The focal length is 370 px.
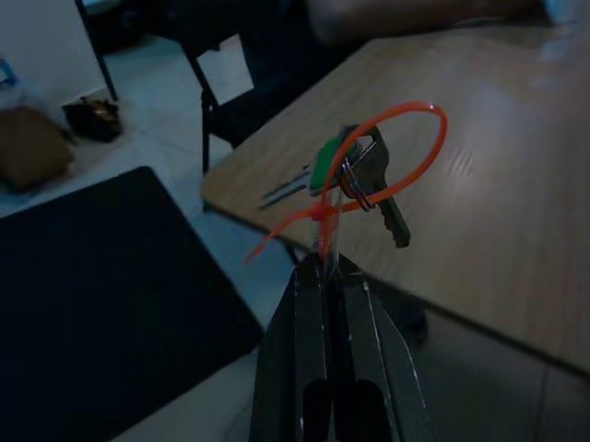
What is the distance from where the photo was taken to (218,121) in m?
0.960

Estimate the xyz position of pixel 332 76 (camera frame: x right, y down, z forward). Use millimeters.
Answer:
(48, -181, 454)

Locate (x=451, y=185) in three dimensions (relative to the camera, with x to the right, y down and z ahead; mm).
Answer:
(130, -31, 302)

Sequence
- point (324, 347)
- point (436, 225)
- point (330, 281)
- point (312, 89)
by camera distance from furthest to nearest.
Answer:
1. point (312, 89)
2. point (436, 225)
3. point (330, 281)
4. point (324, 347)

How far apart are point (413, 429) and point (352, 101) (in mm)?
389

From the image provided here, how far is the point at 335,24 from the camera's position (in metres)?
0.525

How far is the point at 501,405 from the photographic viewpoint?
834 millimetres

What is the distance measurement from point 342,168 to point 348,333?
0.137 feet

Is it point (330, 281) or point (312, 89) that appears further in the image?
point (312, 89)

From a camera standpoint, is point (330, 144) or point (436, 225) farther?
point (436, 225)

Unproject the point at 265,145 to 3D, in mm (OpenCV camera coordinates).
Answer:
(-27, -71, 342)

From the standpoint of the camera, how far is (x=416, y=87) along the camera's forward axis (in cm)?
43.4

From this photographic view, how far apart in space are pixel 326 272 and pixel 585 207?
287 millimetres

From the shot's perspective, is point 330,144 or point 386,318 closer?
point 386,318

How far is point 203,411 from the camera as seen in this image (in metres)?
0.846

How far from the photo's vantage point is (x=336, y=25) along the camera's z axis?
52.6 centimetres

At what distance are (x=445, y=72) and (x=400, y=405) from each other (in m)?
0.491

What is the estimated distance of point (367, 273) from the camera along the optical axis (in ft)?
0.779

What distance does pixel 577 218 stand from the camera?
0.890ft

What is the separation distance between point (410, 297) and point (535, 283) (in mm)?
81

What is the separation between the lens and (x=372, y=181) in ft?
0.322

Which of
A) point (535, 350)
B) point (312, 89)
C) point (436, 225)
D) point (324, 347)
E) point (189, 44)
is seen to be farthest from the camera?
point (189, 44)

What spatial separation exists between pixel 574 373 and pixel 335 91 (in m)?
0.343
